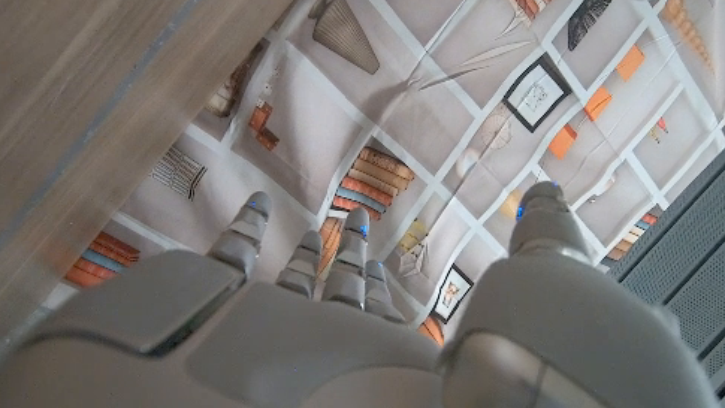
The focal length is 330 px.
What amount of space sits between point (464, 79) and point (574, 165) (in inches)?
11.93

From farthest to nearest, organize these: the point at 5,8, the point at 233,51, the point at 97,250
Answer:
the point at 97,250, the point at 233,51, the point at 5,8

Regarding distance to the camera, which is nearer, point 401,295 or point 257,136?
point 257,136

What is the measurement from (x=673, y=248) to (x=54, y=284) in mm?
2003

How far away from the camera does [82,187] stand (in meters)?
0.382

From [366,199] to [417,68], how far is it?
239 mm

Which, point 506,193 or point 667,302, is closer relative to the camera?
point 506,193

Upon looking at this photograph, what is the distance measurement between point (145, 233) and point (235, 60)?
31.0cm

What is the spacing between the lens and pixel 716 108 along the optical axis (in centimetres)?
71.8

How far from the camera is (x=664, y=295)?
1271 mm

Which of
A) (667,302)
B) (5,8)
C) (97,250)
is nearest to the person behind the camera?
(5,8)

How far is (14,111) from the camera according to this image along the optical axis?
0.712ft

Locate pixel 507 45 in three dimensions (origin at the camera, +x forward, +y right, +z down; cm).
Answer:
(62.0, 26.9, -26.8)

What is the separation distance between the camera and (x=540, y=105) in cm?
65.9

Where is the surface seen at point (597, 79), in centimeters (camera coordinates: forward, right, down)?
(66.2, 47.2, -22.8)

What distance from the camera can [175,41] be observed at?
1.063 feet

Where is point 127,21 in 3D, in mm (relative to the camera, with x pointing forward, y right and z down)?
(247, -163, -117)

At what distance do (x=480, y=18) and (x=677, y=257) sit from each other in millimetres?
1422

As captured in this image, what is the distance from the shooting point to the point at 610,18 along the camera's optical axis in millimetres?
641

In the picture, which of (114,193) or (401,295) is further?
(401,295)

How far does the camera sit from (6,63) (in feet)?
0.621

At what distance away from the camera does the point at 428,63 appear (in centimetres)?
61.2

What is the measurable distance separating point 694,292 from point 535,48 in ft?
4.102
